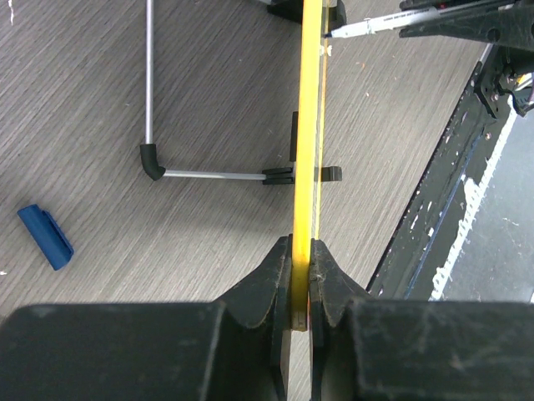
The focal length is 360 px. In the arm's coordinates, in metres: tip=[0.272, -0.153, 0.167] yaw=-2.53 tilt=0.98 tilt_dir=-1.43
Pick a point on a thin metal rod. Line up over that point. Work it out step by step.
Thin metal rod: at (173, 173)
Going straight down, the gripper lands at: (186, 219)
Error right in the picture ≈ -0.011 m
Error up in the picture ≈ 0.035 m
Picture right, in the arm's axes = (cos(yaw), sin(yaw)) = (cos(-2.53), sin(-2.53)) = (-0.819, -0.574)
Picture up, in the arm's axes = (-sin(yaw), cos(yaw)) = (0.574, -0.819)
Move = error right × picture right + error up × picture up = -0.011 × (-0.819, -0.574) + 0.035 × (0.574, -0.819) = (0.029, -0.022) m
Target = tip + move = (0.272, -0.153) + (0.029, -0.022) = (0.301, -0.175) m
Distance to move = √(0.029² + (-0.022)²) = 0.036 m
Lined up to begin with (within 0.02 m)? 0.036 ≥ 0.02, so no
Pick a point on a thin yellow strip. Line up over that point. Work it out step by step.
Thin yellow strip: at (308, 68)
Going straight down, the gripper lands at: (186, 219)
Error right in the picture ≈ -0.012 m, ignoring height (the point only appears right of the landing spot because of the viewpoint)
Error up in the picture ≈ 0.063 m
Picture right, in the arm's axes = (cos(yaw), sin(yaw)) = (cos(-2.53), sin(-2.53)) = (-0.819, -0.574)
Picture up, in the arm's axes = (-sin(yaw), cos(yaw)) = (0.574, -0.819)
Move = error right × picture right + error up × picture up = -0.012 × (-0.819, -0.574) + 0.063 × (0.574, -0.819) = (0.046, -0.045) m
Target = tip + move = (0.272, -0.153) + (0.046, -0.045) = (0.318, -0.198) m
Distance to move = √(0.046² + (-0.045)²) = 0.064 m
Lined up to begin with (within 0.02 m)? 0.064 ≥ 0.02, so no
